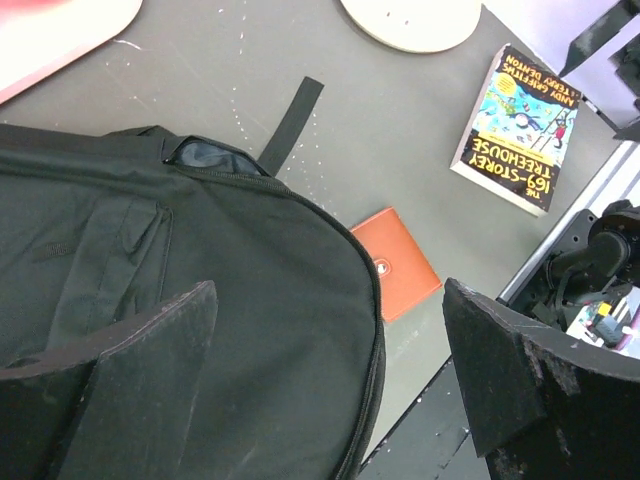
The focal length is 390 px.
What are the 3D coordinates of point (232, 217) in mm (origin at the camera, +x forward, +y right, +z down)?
(329, -78, -19)

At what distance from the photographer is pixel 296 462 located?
0.972ft

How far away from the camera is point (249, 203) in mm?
332

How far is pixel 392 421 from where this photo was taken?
0.39 metres

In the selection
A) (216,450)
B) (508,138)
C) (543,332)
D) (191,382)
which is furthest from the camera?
(508,138)

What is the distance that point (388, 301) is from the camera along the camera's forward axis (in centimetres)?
40.6

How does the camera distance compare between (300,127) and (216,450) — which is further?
(300,127)

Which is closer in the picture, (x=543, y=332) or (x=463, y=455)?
(x=543, y=332)

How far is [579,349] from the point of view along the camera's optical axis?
0.08 meters

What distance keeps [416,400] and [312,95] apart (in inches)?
14.23

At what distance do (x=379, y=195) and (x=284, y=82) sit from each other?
17.6 centimetres

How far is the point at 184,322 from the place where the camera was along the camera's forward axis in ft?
0.39

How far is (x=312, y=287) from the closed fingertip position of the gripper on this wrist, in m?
0.17

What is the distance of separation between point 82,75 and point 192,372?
0.43 meters

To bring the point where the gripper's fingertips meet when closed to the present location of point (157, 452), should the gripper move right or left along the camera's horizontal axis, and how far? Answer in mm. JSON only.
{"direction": "left", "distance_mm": 44}

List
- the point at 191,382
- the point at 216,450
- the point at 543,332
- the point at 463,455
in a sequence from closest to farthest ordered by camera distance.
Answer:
the point at 543,332, the point at 191,382, the point at 216,450, the point at 463,455

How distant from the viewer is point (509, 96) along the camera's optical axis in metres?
0.50

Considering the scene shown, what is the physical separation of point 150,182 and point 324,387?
0.22 m

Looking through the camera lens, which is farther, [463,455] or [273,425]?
[463,455]

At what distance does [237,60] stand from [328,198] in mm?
198

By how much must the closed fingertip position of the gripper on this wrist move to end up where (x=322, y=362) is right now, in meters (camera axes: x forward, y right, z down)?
(0.158, -0.003, 0.077)

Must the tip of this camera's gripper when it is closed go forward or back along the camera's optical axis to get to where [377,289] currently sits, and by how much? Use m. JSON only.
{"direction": "forward", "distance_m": 0.167}

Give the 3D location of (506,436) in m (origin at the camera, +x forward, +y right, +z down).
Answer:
(0.095, 0.044, 0.048)

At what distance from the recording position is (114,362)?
8.0cm

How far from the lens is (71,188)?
0.30 m

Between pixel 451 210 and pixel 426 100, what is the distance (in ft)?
0.49

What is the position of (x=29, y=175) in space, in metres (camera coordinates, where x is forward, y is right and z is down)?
(0.293, -0.224, -0.049)
